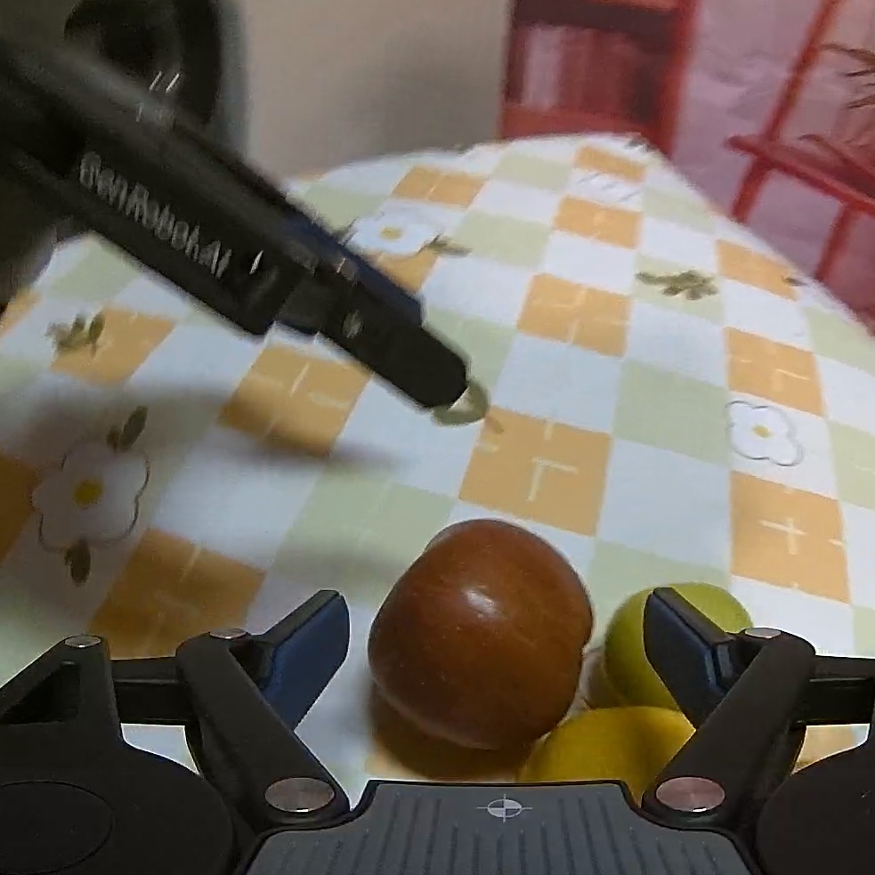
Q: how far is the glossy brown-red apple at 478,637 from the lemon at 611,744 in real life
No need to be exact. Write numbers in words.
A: Four centimetres.
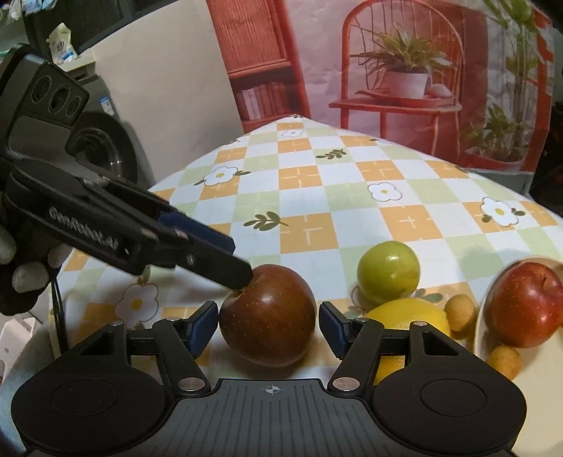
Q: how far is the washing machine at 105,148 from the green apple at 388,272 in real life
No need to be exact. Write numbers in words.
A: One hundred twenty-one centimetres.
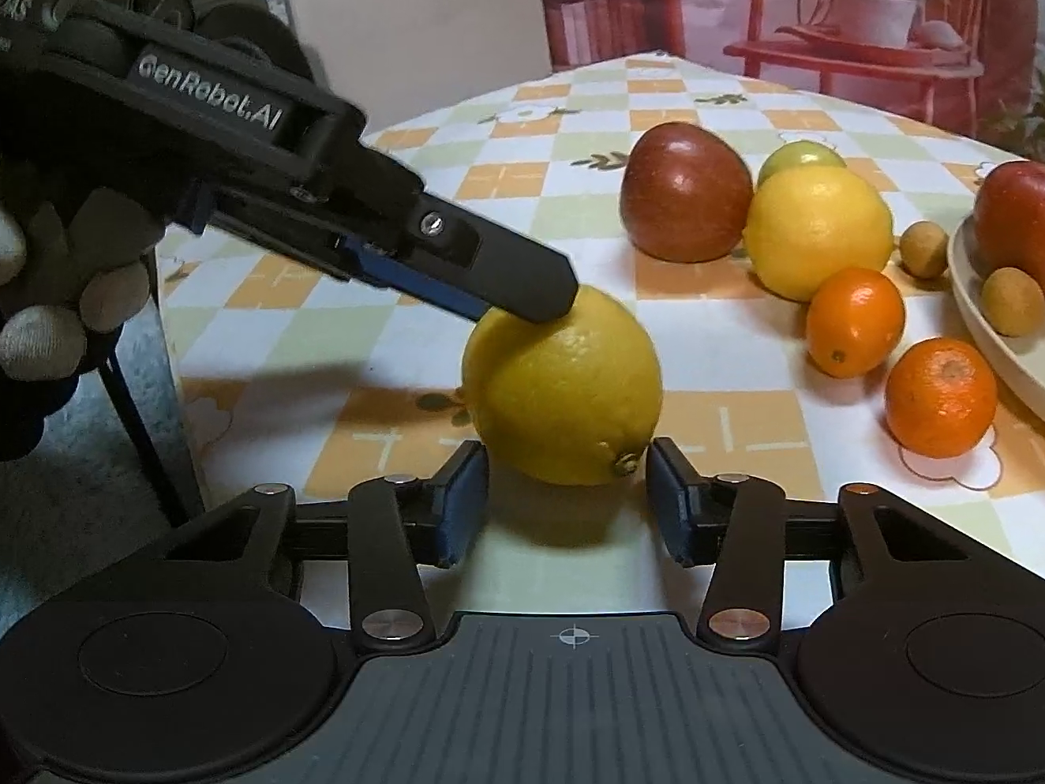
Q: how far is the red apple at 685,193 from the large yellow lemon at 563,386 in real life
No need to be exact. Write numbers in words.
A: Thirteen centimetres.
